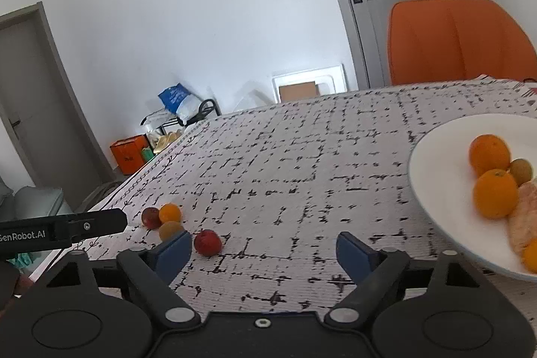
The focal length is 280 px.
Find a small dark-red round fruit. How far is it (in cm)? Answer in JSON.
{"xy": [208, 244], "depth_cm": 23.4}
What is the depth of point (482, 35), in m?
0.528
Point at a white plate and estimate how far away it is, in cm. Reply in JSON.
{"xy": [441, 174], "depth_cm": 20.4}
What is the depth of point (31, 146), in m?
1.848
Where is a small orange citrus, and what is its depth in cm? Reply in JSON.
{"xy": [495, 189], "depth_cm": 15.0}
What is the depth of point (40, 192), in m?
1.347
